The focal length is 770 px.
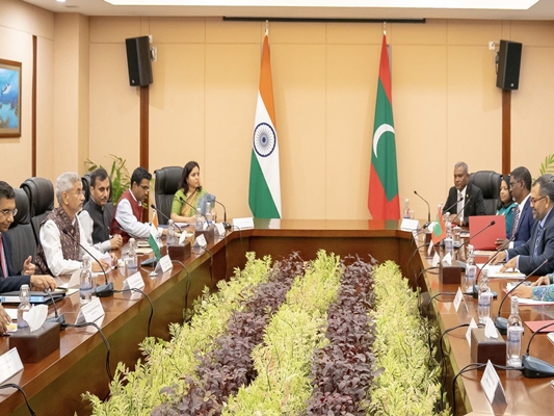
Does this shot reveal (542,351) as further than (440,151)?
No

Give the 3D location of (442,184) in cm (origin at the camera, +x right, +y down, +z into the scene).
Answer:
(171, -24, 797)

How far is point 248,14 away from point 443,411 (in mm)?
5870

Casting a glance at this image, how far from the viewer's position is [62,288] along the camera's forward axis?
11.1ft

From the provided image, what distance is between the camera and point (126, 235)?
5.65m

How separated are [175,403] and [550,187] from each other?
2501 mm

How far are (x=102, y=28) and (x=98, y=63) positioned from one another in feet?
1.20

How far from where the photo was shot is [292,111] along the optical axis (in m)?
8.01

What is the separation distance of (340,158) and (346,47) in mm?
1144

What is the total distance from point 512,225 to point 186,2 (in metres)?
3.76

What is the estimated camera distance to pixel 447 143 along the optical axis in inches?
314

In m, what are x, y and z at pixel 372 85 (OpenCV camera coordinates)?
(0.99, -1.26, 7.96)

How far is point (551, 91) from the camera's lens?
7918mm

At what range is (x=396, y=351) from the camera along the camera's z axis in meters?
2.98

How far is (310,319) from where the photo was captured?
3.59 m

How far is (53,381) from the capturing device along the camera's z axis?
238cm

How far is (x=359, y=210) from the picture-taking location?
8.09m

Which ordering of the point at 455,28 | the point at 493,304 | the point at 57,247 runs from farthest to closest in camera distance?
the point at 455,28 > the point at 57,247 > the point at 493,304

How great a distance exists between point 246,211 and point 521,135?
9.71 feet

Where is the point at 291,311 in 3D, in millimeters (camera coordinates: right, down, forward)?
(70, 499, 3722)

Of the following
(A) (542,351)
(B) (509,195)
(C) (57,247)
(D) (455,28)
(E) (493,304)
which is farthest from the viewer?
(D) (455,28)

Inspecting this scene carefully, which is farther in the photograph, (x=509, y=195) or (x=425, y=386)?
(x=509, y=195)

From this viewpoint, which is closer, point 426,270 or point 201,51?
point 426,270
